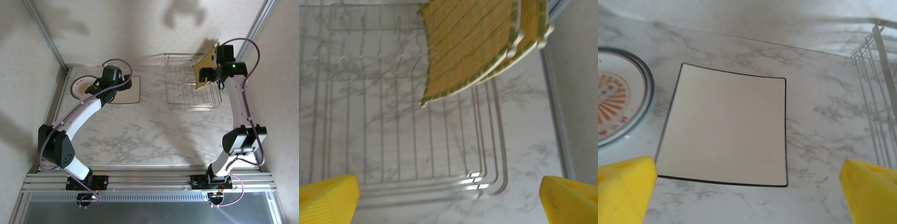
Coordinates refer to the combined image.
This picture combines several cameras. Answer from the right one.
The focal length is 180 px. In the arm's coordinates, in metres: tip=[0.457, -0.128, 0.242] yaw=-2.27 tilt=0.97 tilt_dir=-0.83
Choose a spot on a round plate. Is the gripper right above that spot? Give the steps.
Round plate: pixel (614, 104)
Going straight down, the gripper lands at: (723, 188)
Error right in the image ≈ -0.190 m
Error up in the image ≈ 0.121 m
Image right, in the arm's axes = (cos(yaw), sin(yaw)) = (cos(-2.27), sin(-2.27)) = (-0.644, -0.765)
Image up, in the arm's axes = (-sin(yaw), cos(yaw)) = (0.765, -0.644)
Move = error right · image right + error up · image up = -0.190 · (-0.644, -0.765) + 0.121 · (0.765, -0.644) = (0.215, 0.067) m
New position = tip + move = (0.457, -0.128) + (0.215, 0.067) = (0.672, -0.061) m
Distance to move = √(0.215² + 0.067²) = 0.225 m
Lined up (within 0.02 m)? 0.225 ≥ 0.02, so no
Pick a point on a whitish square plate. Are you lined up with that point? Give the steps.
Whitish square plate: pixel (724, 130)
Going straight down, the gripper lands at: (723, 188)
Error right in the image ≈ -0.005 m
Error up in the image ≈ 0.099 m
Image right, in the arm's axes = (cos(yaw), sin(yaw)) = (cos(-2.27), sin(-2.27)) = (-0.644, -0.765)
Image up, in the arm's axes = (-sin(yaw), cos(yaw)) = (0.765, -0.644)
Move = error right · image right + error up · image up = -0.005 · (-0.644, -0.765) + 0.099 · (0.765, -0.644) = (0.079, -0.060) m
New position = tip + move = (0.457, -0.128) + (0.079, -0.060) = (0.536, -0.188) m
Distance to move = √(0.079² + (-0.060)²) = 0.099 m
Lined up (within 0.02 m)? 0.099 ≥ 0.02, so no
